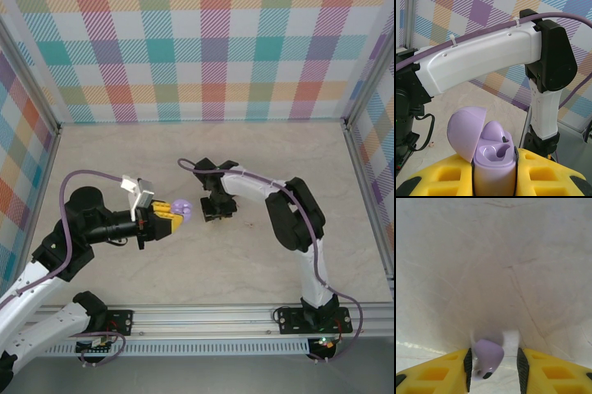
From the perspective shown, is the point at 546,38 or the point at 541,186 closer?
the point at 541,186

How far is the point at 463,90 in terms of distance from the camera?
2.338ft

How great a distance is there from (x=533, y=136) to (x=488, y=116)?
217 mm

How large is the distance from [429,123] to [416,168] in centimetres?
15.2

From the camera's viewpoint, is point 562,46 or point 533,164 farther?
point 562,46

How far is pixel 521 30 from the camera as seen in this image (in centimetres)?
22.2

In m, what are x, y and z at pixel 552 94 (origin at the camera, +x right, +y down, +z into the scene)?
(0.117, -0.006, 0.321)

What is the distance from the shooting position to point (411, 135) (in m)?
0.32

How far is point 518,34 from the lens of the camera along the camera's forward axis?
0.726 ft

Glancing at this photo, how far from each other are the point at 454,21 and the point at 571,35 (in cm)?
52.5

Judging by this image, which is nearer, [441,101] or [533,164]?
[533,164]

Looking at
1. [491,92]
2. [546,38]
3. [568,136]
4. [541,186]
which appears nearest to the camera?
[541,186]

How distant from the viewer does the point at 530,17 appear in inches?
9.47

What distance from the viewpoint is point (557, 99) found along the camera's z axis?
0.34m

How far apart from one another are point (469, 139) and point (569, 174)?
1.64 inches

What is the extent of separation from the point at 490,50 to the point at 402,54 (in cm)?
13.0

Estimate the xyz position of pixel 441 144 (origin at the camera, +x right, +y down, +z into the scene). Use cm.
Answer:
(-15.5, 13.5, 46.7)

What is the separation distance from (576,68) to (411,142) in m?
0.33

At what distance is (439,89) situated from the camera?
0.23 m

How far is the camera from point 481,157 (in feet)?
0.23

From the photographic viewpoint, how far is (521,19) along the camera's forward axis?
0.784 ft

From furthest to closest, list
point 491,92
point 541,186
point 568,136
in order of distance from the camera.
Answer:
point 491,92
point 568,136
point 541,186

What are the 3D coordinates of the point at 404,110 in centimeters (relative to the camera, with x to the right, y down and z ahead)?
(-12.0, 1.6, 21.3)
